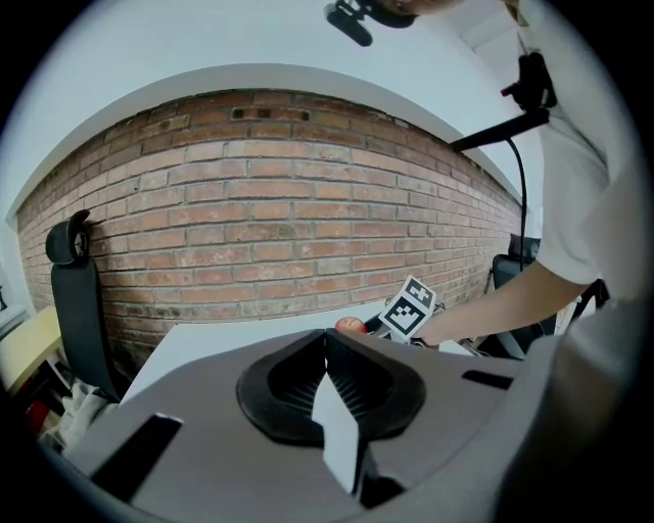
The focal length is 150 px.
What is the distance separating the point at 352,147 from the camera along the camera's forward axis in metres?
0.42

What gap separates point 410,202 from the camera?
52.5cm

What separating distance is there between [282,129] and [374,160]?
30.2 cm

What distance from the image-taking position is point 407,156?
1.569 ft

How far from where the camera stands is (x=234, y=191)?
14.11 inches

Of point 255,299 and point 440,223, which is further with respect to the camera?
point 440,223

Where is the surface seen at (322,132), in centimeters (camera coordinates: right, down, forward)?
(-0.8, -37.7, 38.2)

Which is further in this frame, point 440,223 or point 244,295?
point 440,223

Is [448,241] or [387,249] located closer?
[387,249]

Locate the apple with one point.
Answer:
(349,326)

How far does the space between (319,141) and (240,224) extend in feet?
1.07

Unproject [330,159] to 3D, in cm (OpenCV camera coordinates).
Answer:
(1.6, -29.4, 41.1)

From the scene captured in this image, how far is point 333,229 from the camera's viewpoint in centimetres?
46.3

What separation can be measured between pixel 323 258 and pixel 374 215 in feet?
0.74

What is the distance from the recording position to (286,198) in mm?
406

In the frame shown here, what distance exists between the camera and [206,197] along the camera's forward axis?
0.34 m

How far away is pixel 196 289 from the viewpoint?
37.7 cm

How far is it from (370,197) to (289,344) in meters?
0.49
